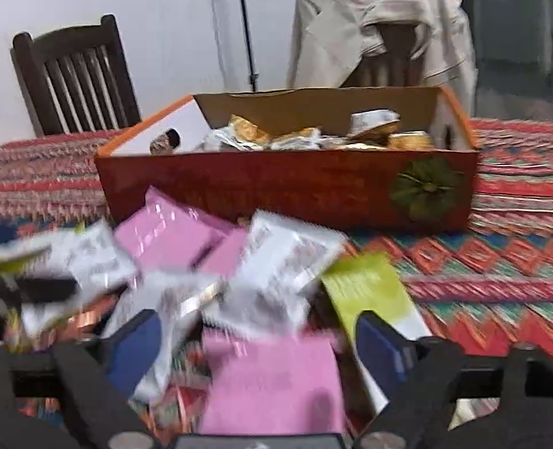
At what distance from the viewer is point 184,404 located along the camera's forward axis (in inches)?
7.99

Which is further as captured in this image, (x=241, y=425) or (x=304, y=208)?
(x=304, y=208)

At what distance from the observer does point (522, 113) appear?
73.19 inches

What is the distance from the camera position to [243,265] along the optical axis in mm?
247

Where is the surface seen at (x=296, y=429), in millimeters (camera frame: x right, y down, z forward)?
(9, 85, 164)

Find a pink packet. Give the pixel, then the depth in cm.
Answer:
(275,377), 18.9 cm

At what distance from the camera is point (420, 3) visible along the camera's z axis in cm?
102.3

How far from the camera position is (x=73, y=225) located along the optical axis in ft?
1.310

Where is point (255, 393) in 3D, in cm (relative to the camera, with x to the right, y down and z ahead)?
(-0.9, 7.6, 18.3)

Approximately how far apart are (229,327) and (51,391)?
0.152 meters

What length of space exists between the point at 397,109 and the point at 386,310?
0.334 meters

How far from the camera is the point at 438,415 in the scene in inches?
2.63

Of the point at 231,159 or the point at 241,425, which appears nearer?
the point at 241,425

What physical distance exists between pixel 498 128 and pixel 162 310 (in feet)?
1.646

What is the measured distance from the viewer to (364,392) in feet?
0.619

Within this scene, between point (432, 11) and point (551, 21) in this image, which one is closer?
point (432, 11)

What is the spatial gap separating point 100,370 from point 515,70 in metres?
2.293

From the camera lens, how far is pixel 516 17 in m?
1.759
